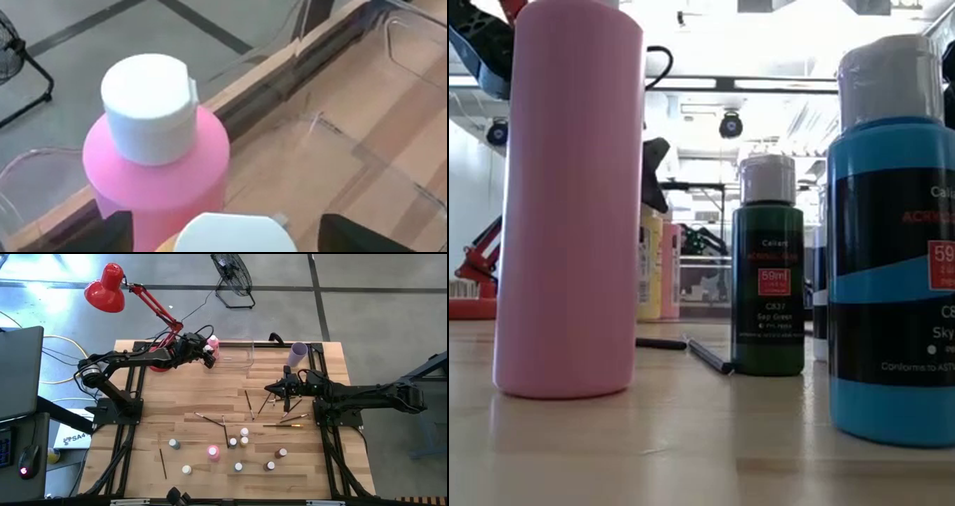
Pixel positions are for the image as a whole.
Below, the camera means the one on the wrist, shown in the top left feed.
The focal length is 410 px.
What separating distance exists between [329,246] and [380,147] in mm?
248

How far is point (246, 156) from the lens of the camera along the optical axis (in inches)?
12.28

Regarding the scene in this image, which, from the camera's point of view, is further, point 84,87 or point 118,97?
point 84,87

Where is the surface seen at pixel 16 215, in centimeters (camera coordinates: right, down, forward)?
(-13.5, 5.8, 25.1)

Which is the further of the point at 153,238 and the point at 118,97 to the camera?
the point at 153,238

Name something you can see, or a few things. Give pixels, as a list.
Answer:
- clear bin (417, 75)

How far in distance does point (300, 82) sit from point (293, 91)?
0.043 ft

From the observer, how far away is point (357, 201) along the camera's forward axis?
11.45 inches

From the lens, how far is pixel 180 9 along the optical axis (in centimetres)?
192.5

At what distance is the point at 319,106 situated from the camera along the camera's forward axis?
0.350 metres

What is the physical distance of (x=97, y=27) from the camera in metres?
1.803

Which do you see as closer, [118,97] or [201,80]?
[118,97]

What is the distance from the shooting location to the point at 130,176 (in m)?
0.123

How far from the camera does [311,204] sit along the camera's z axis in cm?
28.7

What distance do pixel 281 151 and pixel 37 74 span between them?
1467 mm

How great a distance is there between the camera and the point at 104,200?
0.128m

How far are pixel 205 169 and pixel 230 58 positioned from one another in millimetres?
1597

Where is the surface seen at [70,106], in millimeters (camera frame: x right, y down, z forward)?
(-559, -69, 1463)
